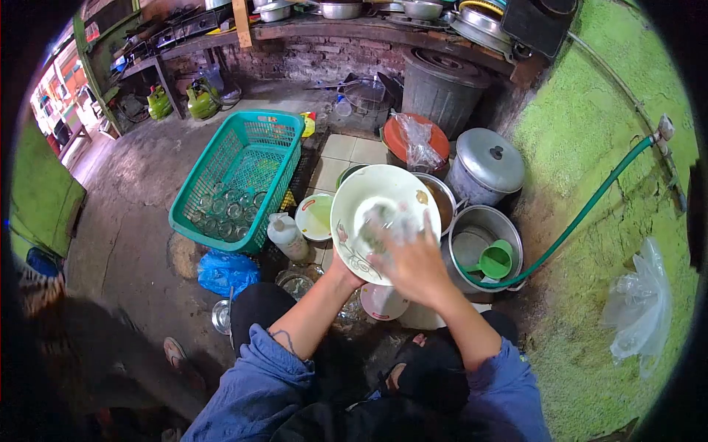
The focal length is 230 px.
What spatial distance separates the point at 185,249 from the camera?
81.1cm

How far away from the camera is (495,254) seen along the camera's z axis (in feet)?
2.643

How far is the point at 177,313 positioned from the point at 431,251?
3.331ft

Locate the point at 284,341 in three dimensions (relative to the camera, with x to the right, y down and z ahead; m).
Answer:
(-0.114, 0.191, 0.296)

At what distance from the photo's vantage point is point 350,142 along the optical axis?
46.30 inches

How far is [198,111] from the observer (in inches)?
45.49

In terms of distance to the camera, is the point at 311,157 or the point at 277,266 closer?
the point at 277,266

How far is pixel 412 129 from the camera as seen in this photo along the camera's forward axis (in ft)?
3.011

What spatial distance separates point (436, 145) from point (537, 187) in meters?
0.502

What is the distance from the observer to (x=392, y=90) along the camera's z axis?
1.377 meters

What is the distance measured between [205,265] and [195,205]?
264mm

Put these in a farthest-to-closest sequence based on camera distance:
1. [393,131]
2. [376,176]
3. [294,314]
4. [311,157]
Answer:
[311,157]
[393,131]
[376,176]
[294,314]

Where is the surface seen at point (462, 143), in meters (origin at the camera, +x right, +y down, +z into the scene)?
(0.401, -0.282, 0.789)

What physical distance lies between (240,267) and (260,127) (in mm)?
661

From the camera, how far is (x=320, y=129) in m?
1.191

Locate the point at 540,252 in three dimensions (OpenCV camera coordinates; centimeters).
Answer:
(66.4, 13.3, 62.7)

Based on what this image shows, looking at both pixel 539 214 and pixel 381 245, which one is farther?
pixel 539 214

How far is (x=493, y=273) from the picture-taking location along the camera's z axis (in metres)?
0.784

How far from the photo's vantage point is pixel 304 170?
1017 millimetres

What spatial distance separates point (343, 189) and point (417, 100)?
935 mm

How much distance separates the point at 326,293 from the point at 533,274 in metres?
0.771

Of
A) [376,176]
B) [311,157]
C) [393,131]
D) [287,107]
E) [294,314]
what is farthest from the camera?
[287,107]

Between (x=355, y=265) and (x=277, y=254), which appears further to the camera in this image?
(x=277, y=254)
